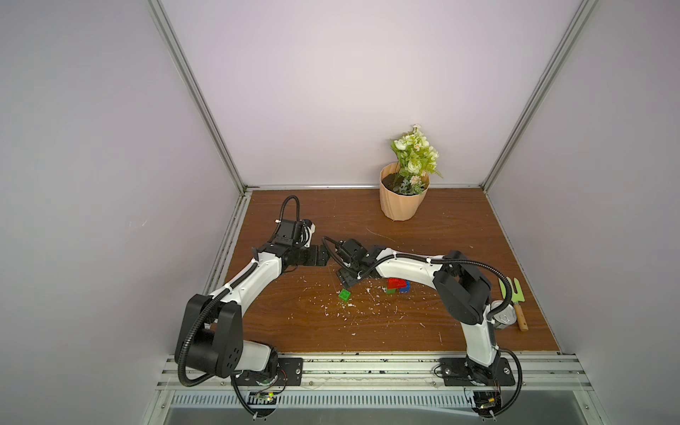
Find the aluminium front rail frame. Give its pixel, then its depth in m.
(322, 374), 0.761 m
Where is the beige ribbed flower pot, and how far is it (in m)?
(396, 207), 1.003 m
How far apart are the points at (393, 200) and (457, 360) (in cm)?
55.2
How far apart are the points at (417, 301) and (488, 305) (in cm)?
35.0
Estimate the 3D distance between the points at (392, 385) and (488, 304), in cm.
39.4
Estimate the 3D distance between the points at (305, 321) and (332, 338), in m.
0.105
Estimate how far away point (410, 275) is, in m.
0.587
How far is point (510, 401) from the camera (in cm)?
69.0
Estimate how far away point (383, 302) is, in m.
0.881
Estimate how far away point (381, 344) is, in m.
0.801
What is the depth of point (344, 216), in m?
1.130
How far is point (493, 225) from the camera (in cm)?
112.6
